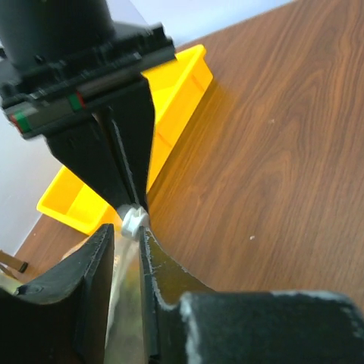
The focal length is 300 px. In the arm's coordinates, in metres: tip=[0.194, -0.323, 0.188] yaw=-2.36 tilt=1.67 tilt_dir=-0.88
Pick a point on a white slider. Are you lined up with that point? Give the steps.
White slider: pixel (132, 221)
Where the gripper would land, going straight down: (278, 339)
Offset right in the picture ≈ 0.001 m
Offset up in the picture ≈ 0.009 m
Picture right, in the arm's axes = (cos(yaw), sin(yaw)) = (cos(-2.36), sin(-2.36)) = (-0.710, -0.704)
Picture up, in the arm's axes = (-sin(yaw), cos(yaw)) = (0.704, -0.710)
Move = offset right · picture right + offset up · picture up = 0.001 · (-0.710, -0.704) + 0.009 · (0.704, -0.710) = (0.006, -0.007) m
Goal = tip + move = (0.194, -0.323) + (0.006, -0.007) = (0.200, -0.330) m
Distance to move = √(0.006² + (-0.007)²) = 0.009 m
Lined up (within 0.02 m)? 0.009 < 0.02, so yes
